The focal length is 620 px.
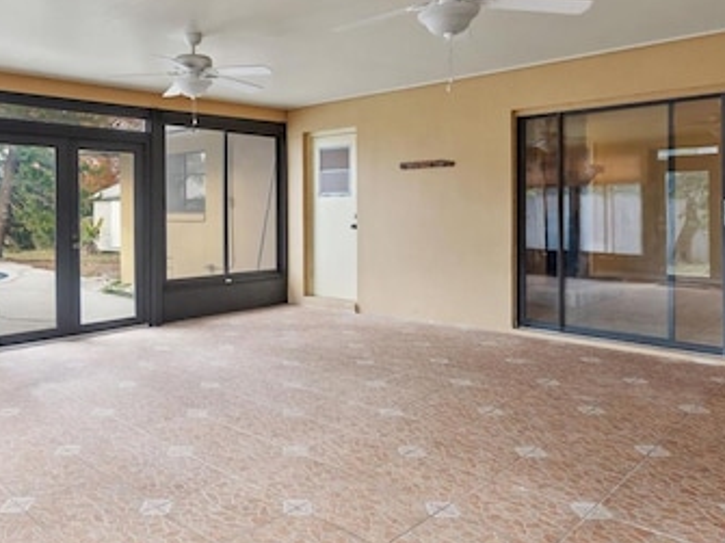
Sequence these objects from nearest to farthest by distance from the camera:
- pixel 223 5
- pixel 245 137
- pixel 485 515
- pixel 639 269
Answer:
pixel 485 515
pixel 223 5
pixel 639 269
pixel 245 137

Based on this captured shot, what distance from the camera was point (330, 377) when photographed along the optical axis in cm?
506

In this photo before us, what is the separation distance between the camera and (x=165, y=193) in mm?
6956

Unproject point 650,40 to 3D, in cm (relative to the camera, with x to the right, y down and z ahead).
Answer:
(241, -201, 561)

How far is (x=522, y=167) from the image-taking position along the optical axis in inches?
270

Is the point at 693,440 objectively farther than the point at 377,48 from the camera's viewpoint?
No

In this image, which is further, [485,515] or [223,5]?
[223,5]

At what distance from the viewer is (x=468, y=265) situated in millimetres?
7126

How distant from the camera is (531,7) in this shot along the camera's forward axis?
330 cm

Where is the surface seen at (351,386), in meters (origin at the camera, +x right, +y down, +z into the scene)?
(-0.12, 0.85, 4.85)

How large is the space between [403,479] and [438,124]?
4.75 m

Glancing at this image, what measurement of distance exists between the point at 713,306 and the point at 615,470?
3.15 m

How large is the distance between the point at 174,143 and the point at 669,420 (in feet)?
18.2

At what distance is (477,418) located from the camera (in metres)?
4.25

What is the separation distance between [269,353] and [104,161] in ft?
9.28

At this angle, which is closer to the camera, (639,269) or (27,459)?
(27,459)

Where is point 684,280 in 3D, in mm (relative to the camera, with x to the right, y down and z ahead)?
(2801, 28, 6169)

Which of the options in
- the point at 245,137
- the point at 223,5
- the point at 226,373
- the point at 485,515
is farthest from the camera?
the point at 245,137

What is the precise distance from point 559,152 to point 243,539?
525 cm

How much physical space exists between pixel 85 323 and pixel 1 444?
313 cm

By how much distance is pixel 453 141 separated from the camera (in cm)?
704

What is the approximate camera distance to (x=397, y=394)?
15.3ft

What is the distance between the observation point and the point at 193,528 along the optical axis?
2678 mm
